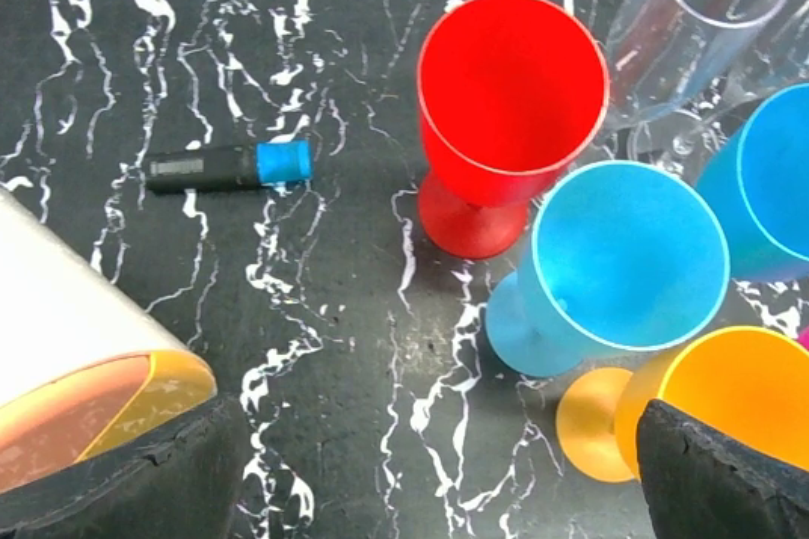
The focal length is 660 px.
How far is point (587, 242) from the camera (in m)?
0.345
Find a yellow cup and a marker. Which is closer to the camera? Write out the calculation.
Yellow cup: at (743, 379), depth: about 31.0 cm
Marker: at (224, 168), depth: about 41.6 cm
Compare the depths: 31.0 < 41.6
Answer: yellow cup
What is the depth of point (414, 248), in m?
0.435
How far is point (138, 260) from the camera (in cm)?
41.7
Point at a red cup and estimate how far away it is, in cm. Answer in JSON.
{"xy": [512, 71], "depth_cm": 32.1}
